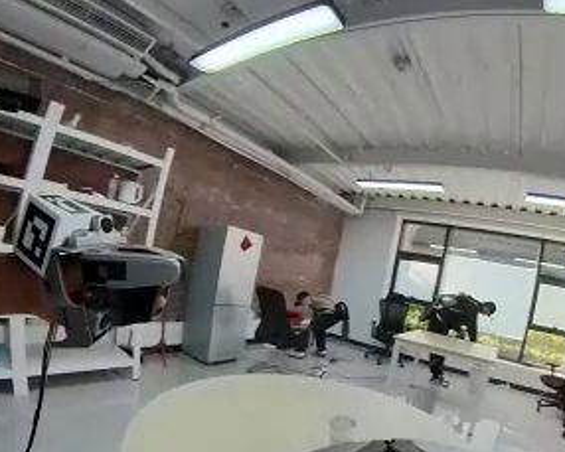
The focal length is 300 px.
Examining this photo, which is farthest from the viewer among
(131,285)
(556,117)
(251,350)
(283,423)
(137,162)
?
(251,350)

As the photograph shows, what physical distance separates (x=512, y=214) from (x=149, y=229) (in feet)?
17.56

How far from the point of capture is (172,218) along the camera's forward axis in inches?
150.21

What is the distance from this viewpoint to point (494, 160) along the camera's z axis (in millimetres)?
2923

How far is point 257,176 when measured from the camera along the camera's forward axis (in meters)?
4.79

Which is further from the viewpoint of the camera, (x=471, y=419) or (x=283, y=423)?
(x=471, y=419)

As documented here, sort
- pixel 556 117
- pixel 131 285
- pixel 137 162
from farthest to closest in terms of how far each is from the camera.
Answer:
pixel 137 162 > pixel 556 117 > pixel 131 285

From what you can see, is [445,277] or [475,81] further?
[445,277]

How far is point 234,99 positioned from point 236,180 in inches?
44.49

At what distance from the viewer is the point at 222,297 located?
3.62 meters

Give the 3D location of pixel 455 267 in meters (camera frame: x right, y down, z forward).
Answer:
(3.174, 0.695, 4.905)

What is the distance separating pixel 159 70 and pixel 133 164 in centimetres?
94.2

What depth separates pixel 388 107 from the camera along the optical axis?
3.00 m

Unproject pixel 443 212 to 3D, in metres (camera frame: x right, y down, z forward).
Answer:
(2.947, -0.358, 5.099)

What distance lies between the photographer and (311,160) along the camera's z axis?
184.69 inches

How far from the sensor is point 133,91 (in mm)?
3175

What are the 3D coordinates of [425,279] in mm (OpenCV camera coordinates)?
(2644, 954, 5103)

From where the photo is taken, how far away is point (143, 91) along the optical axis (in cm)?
321.7

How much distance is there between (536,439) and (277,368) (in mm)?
3331

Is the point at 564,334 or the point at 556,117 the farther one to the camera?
the point at 564,334

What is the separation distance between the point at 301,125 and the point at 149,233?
88.90 inches

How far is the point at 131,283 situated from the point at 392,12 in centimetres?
210.2

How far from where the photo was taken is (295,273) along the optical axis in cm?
547.9
